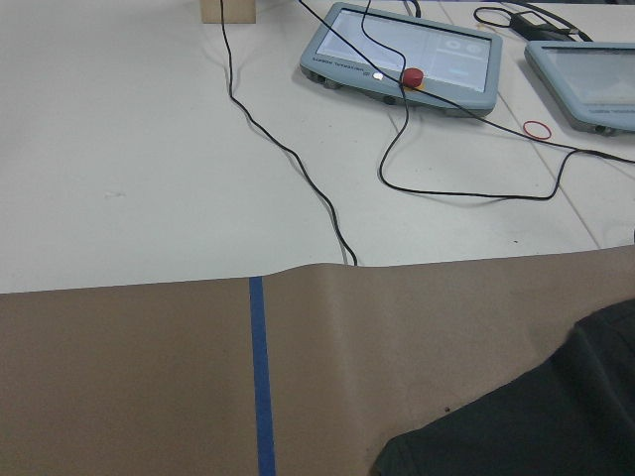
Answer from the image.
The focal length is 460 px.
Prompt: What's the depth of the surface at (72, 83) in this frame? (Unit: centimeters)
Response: 66.4 cm

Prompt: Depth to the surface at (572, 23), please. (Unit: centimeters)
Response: 91.3 cm

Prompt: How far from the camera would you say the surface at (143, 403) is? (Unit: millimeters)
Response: 295 mm

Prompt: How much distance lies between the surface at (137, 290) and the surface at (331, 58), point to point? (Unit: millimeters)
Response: 501 mm

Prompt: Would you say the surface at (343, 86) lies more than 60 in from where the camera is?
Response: nope

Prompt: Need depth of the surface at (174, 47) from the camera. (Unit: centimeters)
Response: 74.5 cm

